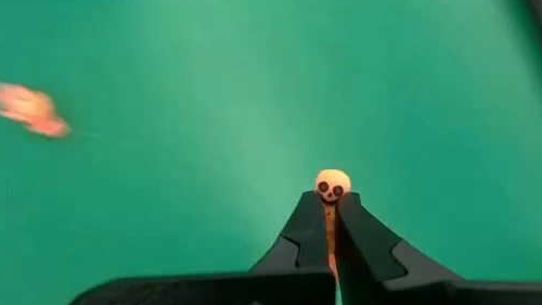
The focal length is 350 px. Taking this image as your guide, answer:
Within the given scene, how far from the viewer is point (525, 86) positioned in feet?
0.920

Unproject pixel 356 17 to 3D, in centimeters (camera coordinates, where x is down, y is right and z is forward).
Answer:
(-10.4, 6.6, 26.4)

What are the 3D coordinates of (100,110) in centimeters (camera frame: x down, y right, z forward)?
(-2.5, -9.9, 21.5)

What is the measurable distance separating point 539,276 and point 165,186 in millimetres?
270

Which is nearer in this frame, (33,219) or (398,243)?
(398,243)

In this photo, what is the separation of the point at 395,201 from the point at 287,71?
0.381 ft

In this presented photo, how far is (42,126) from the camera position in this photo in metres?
0.206

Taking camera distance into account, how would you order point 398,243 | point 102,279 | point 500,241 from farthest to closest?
point 500,241 > point 102,279 > point 398,243

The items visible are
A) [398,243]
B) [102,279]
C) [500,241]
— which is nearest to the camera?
[398,243]

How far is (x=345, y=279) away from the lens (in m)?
0.083

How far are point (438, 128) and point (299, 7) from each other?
138 mm

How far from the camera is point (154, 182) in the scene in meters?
0.211

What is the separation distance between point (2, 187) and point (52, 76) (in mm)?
66

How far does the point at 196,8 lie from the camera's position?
240 mm

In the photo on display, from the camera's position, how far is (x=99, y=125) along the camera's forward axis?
21.3 cm

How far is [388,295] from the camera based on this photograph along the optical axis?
0.180 feet

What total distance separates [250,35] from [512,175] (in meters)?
0.226

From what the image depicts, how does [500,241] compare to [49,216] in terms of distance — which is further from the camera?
[500,241]

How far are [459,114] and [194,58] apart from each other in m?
0.201

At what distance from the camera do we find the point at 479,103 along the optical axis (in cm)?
26.7

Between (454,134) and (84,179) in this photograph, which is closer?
(84,179)

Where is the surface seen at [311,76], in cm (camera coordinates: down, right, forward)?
(-5.3, 2.9, 24.5)

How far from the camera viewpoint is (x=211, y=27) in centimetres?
24.0
